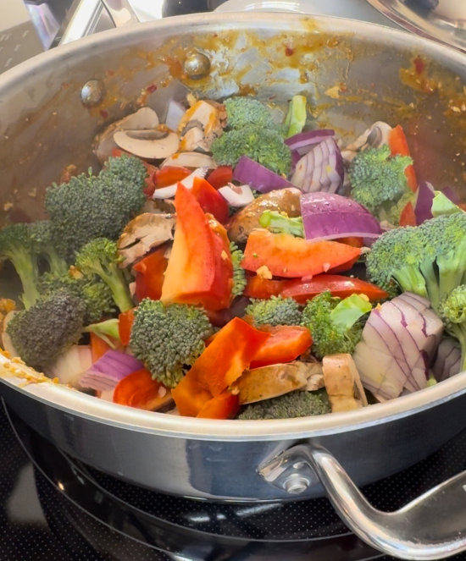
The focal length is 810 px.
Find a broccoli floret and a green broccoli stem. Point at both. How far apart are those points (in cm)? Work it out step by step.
Broccoli floret: at (96, 204), depth ≈ 44.0 cm
Green broccoli stem: at (26, 276), depth ≈ 42.3 cm
Offset in the image plane ≈ 5.2 cm
Depth offset = 44.0 - 42.3 = 1.7 cm
Total distance = √(offset in the image plane² + depth offset²) = √(5.2² + 1.7²) = 5.5 cm
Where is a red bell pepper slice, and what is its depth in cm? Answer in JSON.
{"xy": [312, 288], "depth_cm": 40.2}
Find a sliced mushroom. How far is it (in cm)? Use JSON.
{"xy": [272, 381], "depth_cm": 34.5}
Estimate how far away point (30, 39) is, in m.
0.54
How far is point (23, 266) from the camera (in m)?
0.42
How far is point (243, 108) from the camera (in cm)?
48.2
